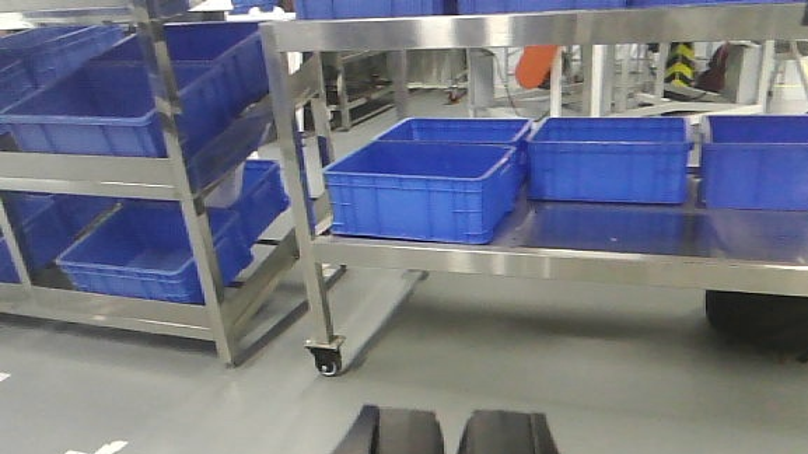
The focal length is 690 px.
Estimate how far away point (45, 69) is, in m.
2.212
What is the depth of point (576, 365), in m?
1.777
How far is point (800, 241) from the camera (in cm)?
147.7
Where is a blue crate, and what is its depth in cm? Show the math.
Pixel: (618, 160)
Edges: (530, 160), (686, 160)
Span in pixels = 686 - 530 = 156 px
Real span ~ 37.8 cm
Distance = focal length * real span / span in pixels = 690 * 37.8 / 156 = 167.2 cm
